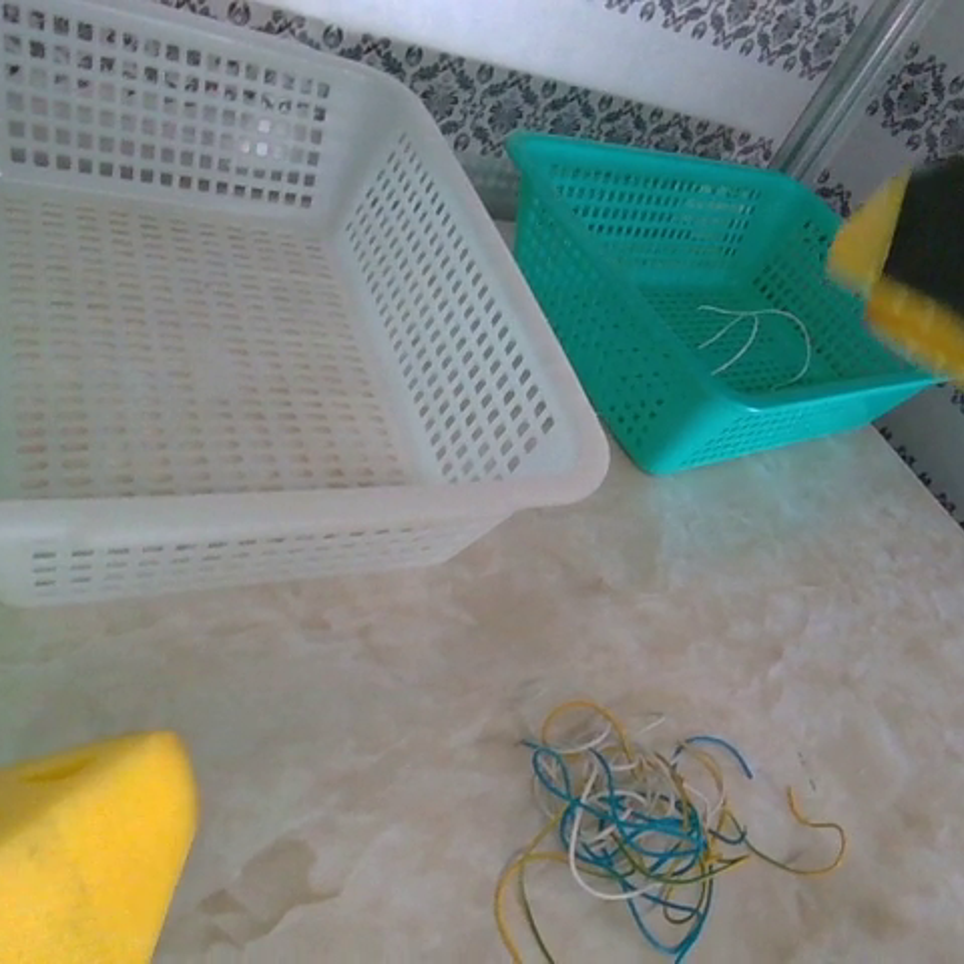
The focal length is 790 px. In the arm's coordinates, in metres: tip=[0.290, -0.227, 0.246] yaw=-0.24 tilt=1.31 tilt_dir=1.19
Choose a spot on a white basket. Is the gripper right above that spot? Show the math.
White basket: at (258, 352)
Spot straight below the gripper: below the picture
Offset right in the picture: about -0.093 m
Offset up in the picture: about 0.318 m
Picture right, in the arm's axes = (cos(yaw), sin(yaw)) = (cos(-0.24), sin(-0.24)) = (0.971, -0.238)
Picture up, in the arm's axes = (-sin(yaw), cos(yaw)) = (0.238, 0.971)
Move = offset right * picture right + offset up * picture up = -0.093 * (0.971, -0.238) + 0.318 * (0.238, 0.971) = (-0.015, 0.331) m
Goal = tip + move = (0.290, -0.227) + (-0.015, 0.331) = (0.275, 0.104) m
Distance to move = sqrt((-0.015)^2 + 0.331^2) = 0.331 m
Lined up (within 0.02 m)? 0.331 >= 0.02, so no
